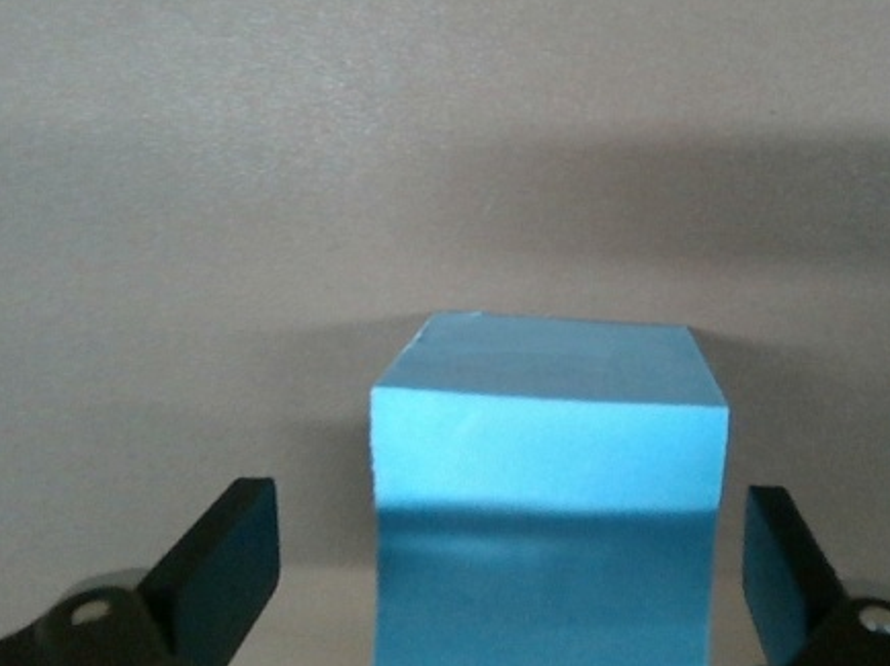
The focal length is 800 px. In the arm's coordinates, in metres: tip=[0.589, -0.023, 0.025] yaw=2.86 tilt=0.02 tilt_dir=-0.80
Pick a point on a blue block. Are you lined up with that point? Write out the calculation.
Blue block: at (546, 554)
Going straight down, the gripper lands at: (512, 532)
Error right in the picture ≈ 0.009 m
Error up in the picture ≈ 0.011 m, ignoring height (the point only appears below the landing spot because of the viewpoint)
Picture right, in the arm's axes = (cos(yaw), sin(yaw)) = (cos(2.86), sin(2.86)) = (-0.961, 0.278)
Picture up, in the arm's axes = (-sin(yaw), cos(yaw)) = (-0.278, -0.961)
Move = error right * picture right + error up * picture up = 0.009 * (-0.961, 0.278) + 0.011 * (-0.278, -0.961) = (-0.012, -0.008) m
New position = tip + move = (0.589, -0.023) + (-0.012, -0.008) = (0.577, -0.031) m
Length of the move = sqrt((-0.012)^2 + (-0.008)^2) = 0.014 m
Lined up (within 0.02 m)? 0.014 < 0.02, so yes
